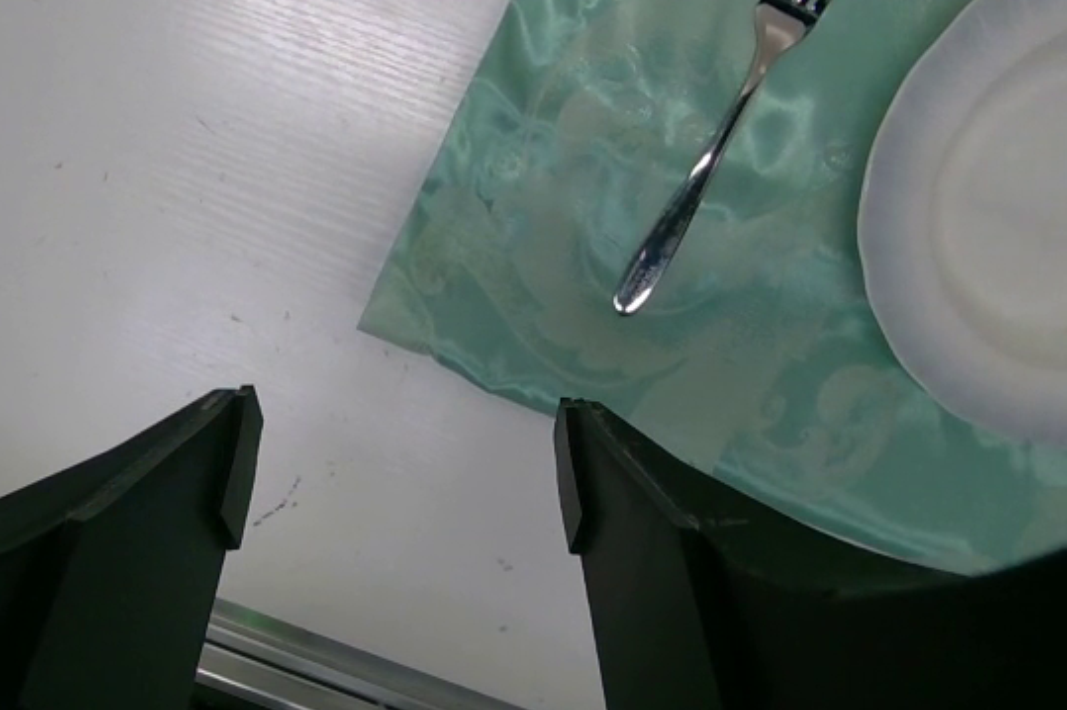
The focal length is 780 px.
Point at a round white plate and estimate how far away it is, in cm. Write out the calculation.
Pixel: (963, 204)
Opposite edges: (963, 12), (963, 416)
Apparent span = 416 - 12 = 404 px
Real span ≈ 16.2 cm
Distance = focal length · real span / apparent span = 780 · 16.2 / 404 = 31.3 cm
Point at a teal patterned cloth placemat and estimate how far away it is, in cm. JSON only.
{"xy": [757, 368], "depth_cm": 36.1}
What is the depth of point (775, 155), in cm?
33.5
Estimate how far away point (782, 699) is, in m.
0.060
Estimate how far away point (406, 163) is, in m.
0.354
